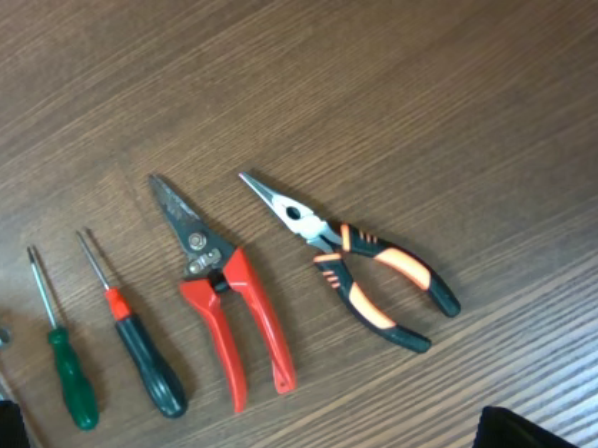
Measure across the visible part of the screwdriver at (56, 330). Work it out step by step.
Actual span ≈ 13.9 cm
Opposite edges: (29, 246), (89, 428)
Apparent span = sqrt((89 - 29)^2 + (428 - 246)^2) = 192 px
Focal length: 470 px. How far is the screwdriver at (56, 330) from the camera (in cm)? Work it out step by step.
Distance from the camera = focal length * actual span / apparent span = 470 * 13.9 / 192 = 34.0 cm
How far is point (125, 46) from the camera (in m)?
0.337
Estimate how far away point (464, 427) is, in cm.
29.9
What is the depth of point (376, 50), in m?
0.314
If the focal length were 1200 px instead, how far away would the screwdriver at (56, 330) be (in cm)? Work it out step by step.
Distance from the camera = focal length * actual span / apparent span = 1200 * 13.9 / 192 = 86.9 cm
